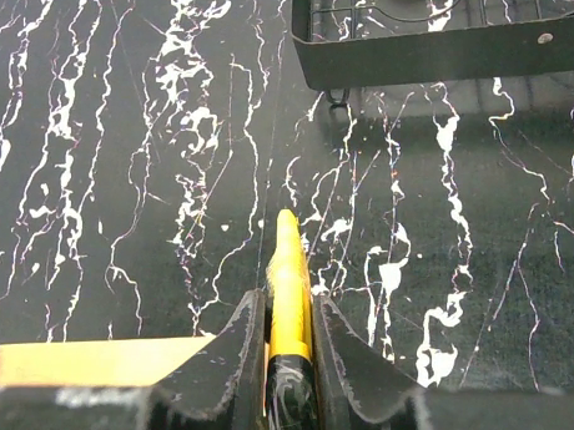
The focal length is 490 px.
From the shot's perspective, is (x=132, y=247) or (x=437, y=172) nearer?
(x=437, y=172)

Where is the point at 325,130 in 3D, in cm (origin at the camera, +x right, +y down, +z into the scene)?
(2.8, -6.2, 36.6)

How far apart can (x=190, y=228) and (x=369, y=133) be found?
0.148 meters

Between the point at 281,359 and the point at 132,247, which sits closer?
the point at 281,359

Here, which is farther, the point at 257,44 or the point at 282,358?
the point at 257,44

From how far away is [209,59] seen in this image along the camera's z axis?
420 mm

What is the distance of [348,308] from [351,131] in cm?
13.1

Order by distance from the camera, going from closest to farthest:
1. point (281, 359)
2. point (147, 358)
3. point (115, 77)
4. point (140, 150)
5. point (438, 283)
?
point (281, 359)
point (147, 358)
point (438, 283)
point (140, 150)
point (115, 77)

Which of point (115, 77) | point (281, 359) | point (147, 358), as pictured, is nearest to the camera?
point (281, 359)

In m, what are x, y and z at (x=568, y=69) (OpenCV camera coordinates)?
(0.182, -0.094, 0.315)

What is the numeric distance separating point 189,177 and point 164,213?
3.4 centimetres

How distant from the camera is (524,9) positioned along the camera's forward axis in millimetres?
368

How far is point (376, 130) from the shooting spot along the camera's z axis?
0.356 m

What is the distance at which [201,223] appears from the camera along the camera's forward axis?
0.360 meters

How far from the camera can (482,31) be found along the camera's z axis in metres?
0.288

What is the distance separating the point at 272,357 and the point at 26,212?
0.360m

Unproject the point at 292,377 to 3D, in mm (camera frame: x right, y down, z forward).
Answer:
(1, 35, 104)

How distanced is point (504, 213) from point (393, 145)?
89 millimetres

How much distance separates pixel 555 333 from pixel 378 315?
103 millimetres

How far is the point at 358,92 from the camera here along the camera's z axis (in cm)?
37.2

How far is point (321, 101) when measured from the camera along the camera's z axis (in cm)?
37.7

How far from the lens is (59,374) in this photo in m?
0.283

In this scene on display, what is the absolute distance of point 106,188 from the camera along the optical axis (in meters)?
0.392
